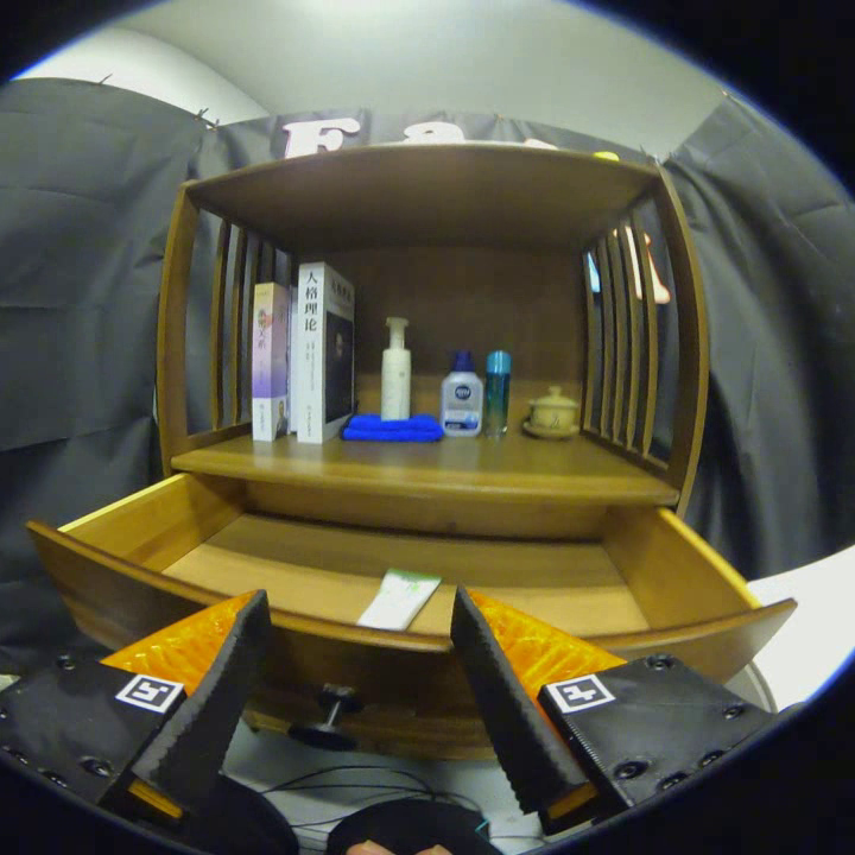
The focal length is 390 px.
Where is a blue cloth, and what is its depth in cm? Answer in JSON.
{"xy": [416, 429], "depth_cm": 51.8}
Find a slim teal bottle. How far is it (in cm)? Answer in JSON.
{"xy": [495, 399], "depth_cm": 54.9}
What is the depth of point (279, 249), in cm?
60.5
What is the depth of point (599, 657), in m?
0.080
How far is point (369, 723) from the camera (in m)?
0.175
